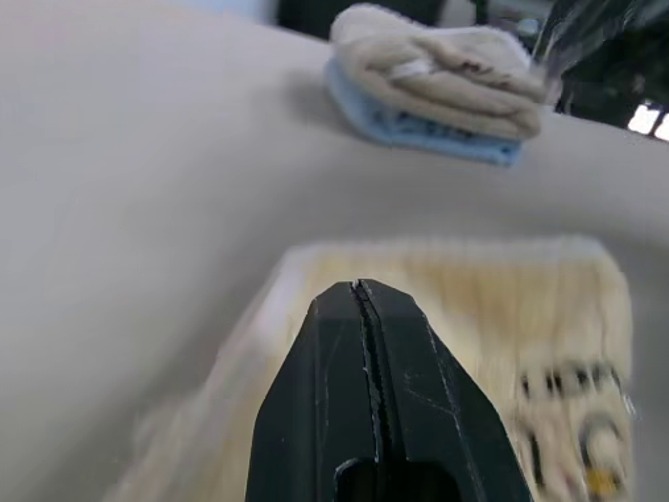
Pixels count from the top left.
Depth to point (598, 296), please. 161 millimetres
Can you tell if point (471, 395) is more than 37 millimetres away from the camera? yep
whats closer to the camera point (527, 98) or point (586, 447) point (586, 447)
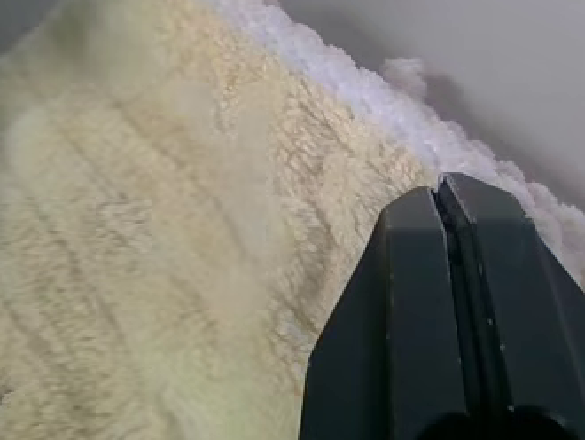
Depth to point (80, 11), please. 149 millimetres
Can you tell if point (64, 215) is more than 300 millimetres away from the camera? nope
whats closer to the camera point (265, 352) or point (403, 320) point (403, 320)
